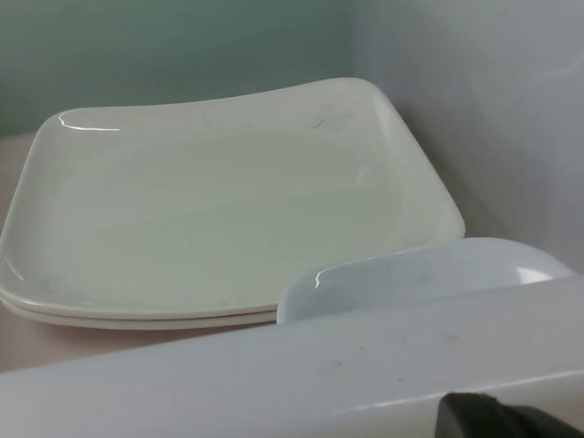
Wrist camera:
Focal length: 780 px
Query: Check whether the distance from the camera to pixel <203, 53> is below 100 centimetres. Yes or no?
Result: Yes
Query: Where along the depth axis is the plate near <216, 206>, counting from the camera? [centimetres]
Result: 45.7
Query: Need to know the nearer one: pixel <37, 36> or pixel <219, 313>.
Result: pixel <219, 313>
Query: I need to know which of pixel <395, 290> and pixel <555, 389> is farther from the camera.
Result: pixel <395, 290>
